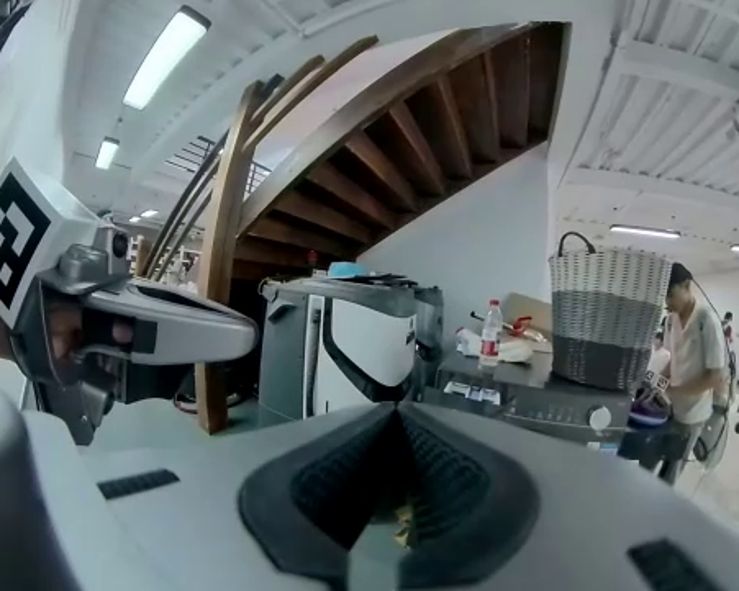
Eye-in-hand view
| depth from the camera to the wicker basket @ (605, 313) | 1.7 ft |
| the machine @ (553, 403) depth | 1.8 ft |
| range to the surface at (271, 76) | 4.2 ft |
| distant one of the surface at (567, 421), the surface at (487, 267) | the surface at (487, 267) |
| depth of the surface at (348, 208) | 5.8 ft |
